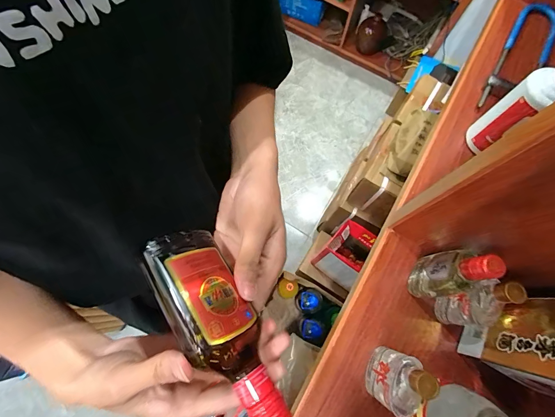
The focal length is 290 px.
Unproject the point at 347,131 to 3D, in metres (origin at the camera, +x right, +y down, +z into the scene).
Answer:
(0.416, -0.455, 1.751)

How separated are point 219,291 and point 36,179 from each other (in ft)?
0.455

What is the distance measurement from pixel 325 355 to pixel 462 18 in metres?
1.650

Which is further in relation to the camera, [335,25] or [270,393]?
[335,25]

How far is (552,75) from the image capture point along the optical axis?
415mm

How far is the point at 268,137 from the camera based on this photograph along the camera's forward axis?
0.321 metres

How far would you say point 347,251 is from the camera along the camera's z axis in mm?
1181

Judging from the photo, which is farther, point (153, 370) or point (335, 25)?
point (335, 25)

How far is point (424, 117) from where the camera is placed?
0.848 metres

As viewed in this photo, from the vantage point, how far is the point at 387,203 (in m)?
1.003

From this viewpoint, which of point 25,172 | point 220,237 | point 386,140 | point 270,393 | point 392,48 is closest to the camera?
point 25,172

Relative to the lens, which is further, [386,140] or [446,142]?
[386,140]

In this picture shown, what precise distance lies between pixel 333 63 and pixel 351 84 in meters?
0.176

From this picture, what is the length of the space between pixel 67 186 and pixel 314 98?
1781 mm

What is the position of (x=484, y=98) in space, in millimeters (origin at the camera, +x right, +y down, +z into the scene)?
(413, -219, 588)

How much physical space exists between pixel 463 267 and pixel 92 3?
0.417 meters

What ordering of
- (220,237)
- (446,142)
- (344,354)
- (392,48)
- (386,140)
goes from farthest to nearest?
(392,48), (386,140), (446,142), (344,354), (220,237)

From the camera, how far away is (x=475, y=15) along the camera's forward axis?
1290 mm

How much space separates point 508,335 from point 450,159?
310 millimetres

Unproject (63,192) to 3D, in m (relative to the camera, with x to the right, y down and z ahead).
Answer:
(-0.144, -0.011, 0.199)

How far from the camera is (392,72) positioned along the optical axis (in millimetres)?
1822

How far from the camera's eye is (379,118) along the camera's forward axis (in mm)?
1803

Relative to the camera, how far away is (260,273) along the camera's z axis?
0.841 ft
